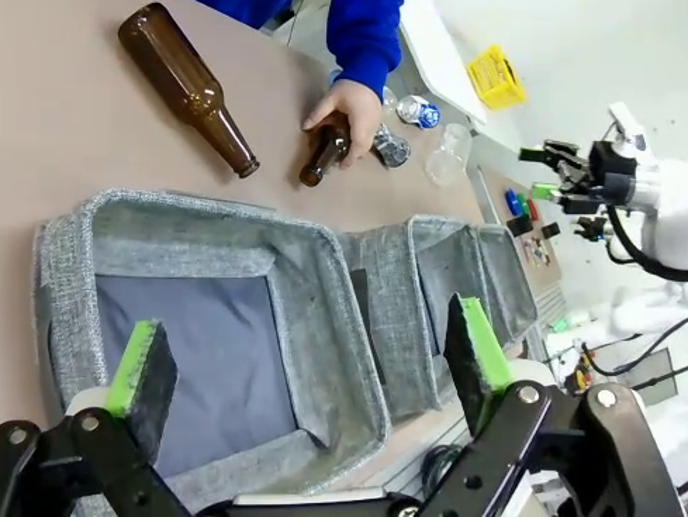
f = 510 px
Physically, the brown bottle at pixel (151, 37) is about 19 centimetres in length.
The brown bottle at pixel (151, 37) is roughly 5 centimetres across.
